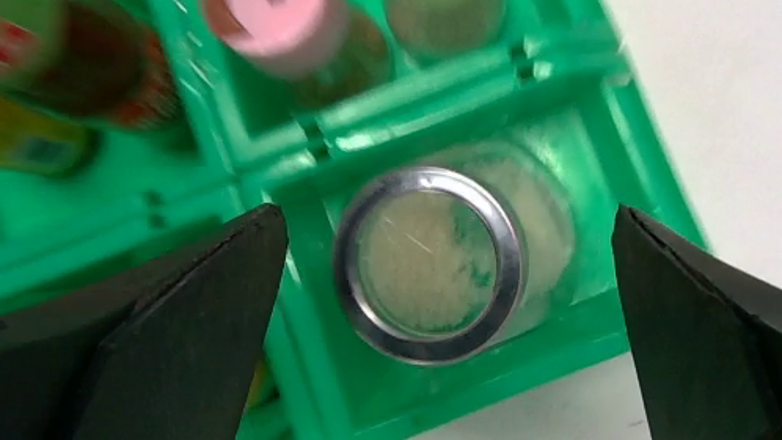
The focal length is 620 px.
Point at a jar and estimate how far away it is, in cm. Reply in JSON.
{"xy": [454, 247], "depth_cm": 21.2}
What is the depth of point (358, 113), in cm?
25.0
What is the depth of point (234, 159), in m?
0.249
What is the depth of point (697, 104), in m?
0.329
